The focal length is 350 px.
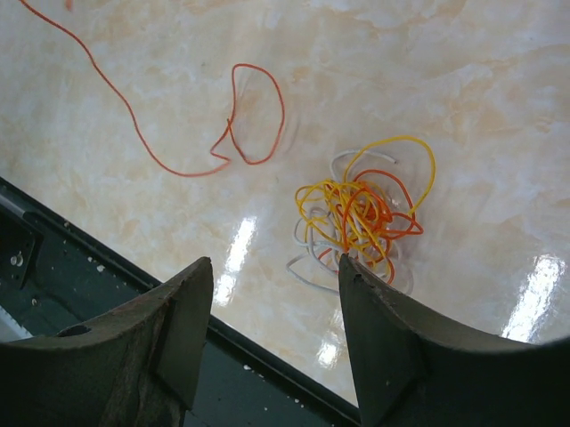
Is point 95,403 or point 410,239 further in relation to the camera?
point 410,239

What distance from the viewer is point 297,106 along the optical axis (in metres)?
0.27

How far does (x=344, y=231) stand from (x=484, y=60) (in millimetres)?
140

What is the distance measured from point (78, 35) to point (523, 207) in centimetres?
45.6

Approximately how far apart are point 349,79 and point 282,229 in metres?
0.12

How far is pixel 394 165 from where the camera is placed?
238mm

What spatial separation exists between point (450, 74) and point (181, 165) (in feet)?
0.74

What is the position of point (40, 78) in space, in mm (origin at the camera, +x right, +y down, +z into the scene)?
(-290, -163, 409)

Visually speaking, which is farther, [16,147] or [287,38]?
[16,147]

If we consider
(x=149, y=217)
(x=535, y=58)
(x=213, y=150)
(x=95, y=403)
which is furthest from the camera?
(x=149, y=217)

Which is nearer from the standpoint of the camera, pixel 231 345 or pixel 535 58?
pixel 535 58

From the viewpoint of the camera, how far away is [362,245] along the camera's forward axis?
21.1cm

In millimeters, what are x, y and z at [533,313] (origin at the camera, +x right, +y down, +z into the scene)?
(145, 57, 202)

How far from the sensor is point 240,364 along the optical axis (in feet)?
0.91

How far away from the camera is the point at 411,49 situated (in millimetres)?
237

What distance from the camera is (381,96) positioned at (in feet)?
0.80

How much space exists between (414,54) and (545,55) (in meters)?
0.07

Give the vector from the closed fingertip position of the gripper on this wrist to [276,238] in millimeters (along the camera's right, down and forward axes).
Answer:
(-3, -3, 124)

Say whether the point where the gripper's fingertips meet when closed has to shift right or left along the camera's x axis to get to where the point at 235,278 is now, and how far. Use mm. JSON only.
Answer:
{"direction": "left", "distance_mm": 37}

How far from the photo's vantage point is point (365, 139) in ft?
0.81

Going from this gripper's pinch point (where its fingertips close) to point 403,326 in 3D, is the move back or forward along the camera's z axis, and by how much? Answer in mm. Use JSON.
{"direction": "back", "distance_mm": 72}

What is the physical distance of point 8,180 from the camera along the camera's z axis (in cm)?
42.7

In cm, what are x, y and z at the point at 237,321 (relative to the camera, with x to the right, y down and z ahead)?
(-3.9, 8.6, 28.4)

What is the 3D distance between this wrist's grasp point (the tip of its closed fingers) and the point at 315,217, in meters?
0.11

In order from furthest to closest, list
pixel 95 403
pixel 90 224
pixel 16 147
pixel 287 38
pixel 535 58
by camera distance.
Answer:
pixel 16 147 > pixel 90 224 > pixel 287 38 > pixel 535 58 > pixel 95 403

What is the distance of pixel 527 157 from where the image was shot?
0.21 m

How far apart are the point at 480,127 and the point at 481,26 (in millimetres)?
66
